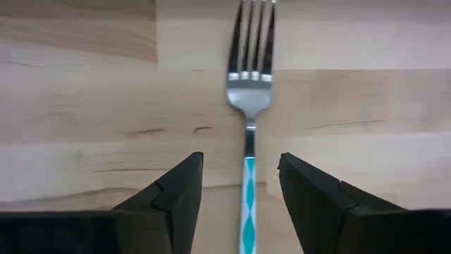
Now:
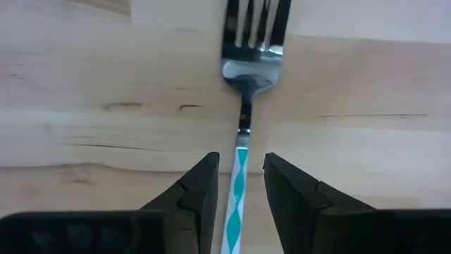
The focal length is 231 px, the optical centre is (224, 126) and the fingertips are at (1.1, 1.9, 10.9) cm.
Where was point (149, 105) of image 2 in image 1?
[170, 130]
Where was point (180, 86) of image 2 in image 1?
[194, 112]
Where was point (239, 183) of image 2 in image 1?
[250, 192]
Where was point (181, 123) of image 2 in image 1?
[197, 143]
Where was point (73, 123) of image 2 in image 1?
[104, 151]
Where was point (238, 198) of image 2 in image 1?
[251, 203]
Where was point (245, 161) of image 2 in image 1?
[253, 169]
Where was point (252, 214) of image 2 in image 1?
[265, 221]
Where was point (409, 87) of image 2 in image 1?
[369, 100]
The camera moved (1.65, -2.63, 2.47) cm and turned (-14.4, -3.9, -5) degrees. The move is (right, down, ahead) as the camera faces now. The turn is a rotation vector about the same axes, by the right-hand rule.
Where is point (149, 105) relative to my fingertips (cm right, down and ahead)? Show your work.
Same point in image 1: (170, 130)
Lens distortion: small
Corrected for the turn = (170, 130) rotated by (14.4, 3.9, 5) degrees = (187, 67)
Disparity in x = 187 - 149 = 38 px
Pixels from centre = 187 - 224 = -37 px
Depth = (focal length * move right - pixels from centre * move ahead) / disparity = (231 * 1.65 - (-37) * 2.47) / 38 = (381.15 - (-91.39)) / 38 = 472.54 / 38 = 12.4 cm
Right of the camera = (x - centre x) * depth / focal length = (149 - 224) * 12.4 / 231 = -4.0 cm
Down from the camera = (y - centre y) * depth / focal length = (105 - 126) * 12.4 / 231 = -1.1 cm
From the fingertips = (right, down, depth) - fingertips = (-4.0, -1.1, 12.4) - (1.1, 1.9, 10.9) = (-5.1, -3.0, 1.5) cm
Is that point where the fingertips would close? no
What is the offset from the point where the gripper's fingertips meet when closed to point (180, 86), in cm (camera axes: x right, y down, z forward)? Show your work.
Same point in image 1: (194, 112)
Lens distortion: small
Corrected for the turn = (194, 112) rotated by (14.4, 3.9, 5) degrees = (213, 50)
Disparity in y = 50 - 86 = -36 px
Pixels from centre = 50 - 126 = -76 px
Depth = (focal length * move down - pixels from centre * move ahead) / disparity = (231 * (-2.63) - (-76) * 2.47) / (-36) = (-607.53 - (-187.72)) / (-36) = -419.81 / (-36) = 11.7 cm
Right of the camera = (x - centre x) * depth / focal length = (180 - 224) * 11.7 / 231 = -2.2 cm
Down from the camera = (y - centre y) * depth / focal length = (86 - 126) * 11.7 / 231 = -2.0 cm
From the fingertips = (right, down, depth) - fingertips = (-2.2, -2.0, 11.7) - (1.1, 1.9, 10.9) = (-3.3, -3.9, 0.8) cm
Is that point where the fingertips would close? no
